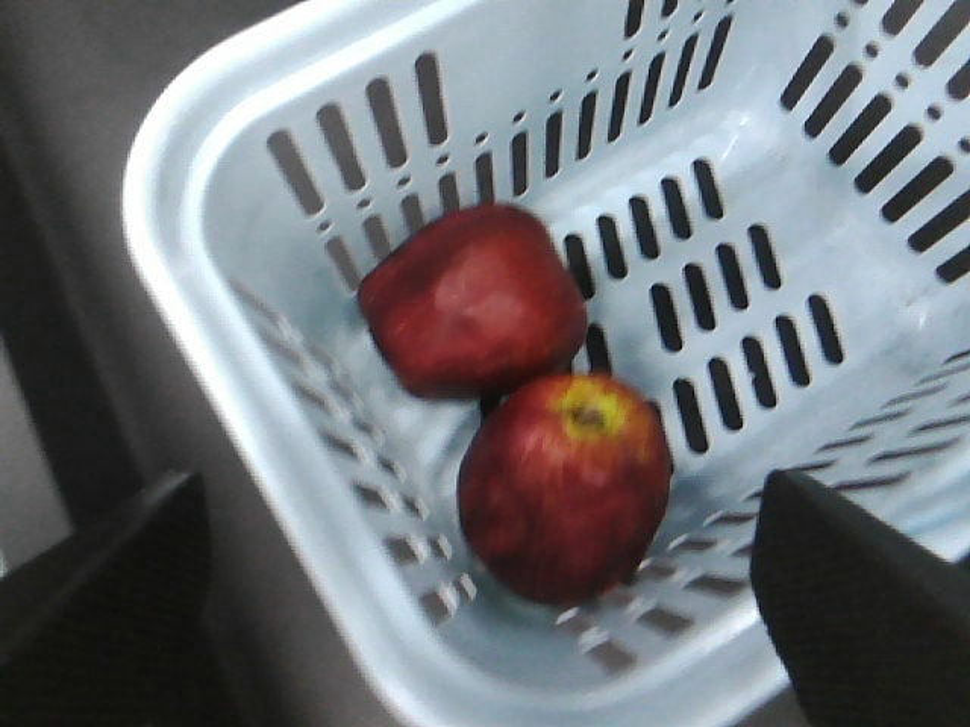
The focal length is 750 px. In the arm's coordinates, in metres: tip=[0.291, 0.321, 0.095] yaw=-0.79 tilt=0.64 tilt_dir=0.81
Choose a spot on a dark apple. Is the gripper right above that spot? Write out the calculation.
Dark apple: at (473, 309)
Where the gripper would land: (484, 536)
Gap right in the picture ≈ -0.006 m
Gap up in the picture ≈ 0.078 m
Picture right, in the arm's axes = (cos(yaw), sin(yaw)) = (cos(-0.79), sin(-0.79)) = (0.704, -0.710)
Picture up, in the arm's axes = (-sin(yaw), cos(yaw)) = (0.710, 0.704)
Move = gap right × picture right + gap up × picture up = -0.006 × (0.704, -0.710) + 0.078 × (0.710, 0.704) = (0.051, 0.059) m
Target = tip + move = (0.291, 0.321) + (0.051, 0.059) = (0.342, 0.380) m
Length of the move = √(0.051² + 0.059²) = 0.078 m
Lined up (within 0.02 m)? 0.078 ≥ 0.02, so no
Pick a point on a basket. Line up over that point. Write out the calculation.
Basket: at (743, 170)
Where the gripper would land: (484, 536)
Gap right in the picture ≈ 0.118 m
Gap up in the picture ≈ 0.170 m
Picture right, in the arm's axes = (cos(yaw), sin(yaw)) = (cos(-0.79), sin(-0.79)) = (0.704, -0.710)
Picture up, in the arm's axes = (-sin(yaw), cos(yaw)) = (0.710, 0.704)
Move = gap right × picture right + gap up × picture up = 0.118 × (0.704, -0.710) + 0.170 × (0.710, 0.704) = (0.204, 0.036) m
Target = tip + move = (0.291, 0.321) + (0.204, 0.036) = (0.495, 0.357) m
Length of the move = √(0.204² + 0.036²) = 0.207 m
Lined up already (within 0.02 m)? 0.207 ≥ 0.02, so no
